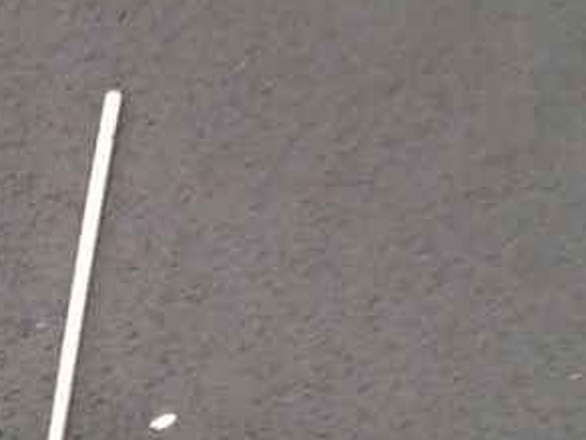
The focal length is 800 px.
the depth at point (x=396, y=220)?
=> ~0.382 m
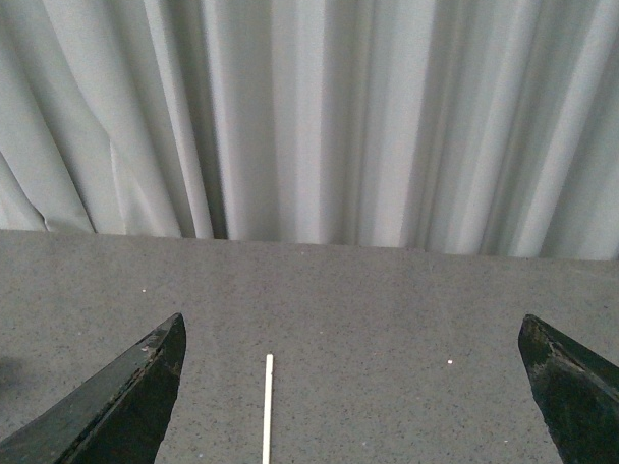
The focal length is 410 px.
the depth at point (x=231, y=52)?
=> ~0.544 m
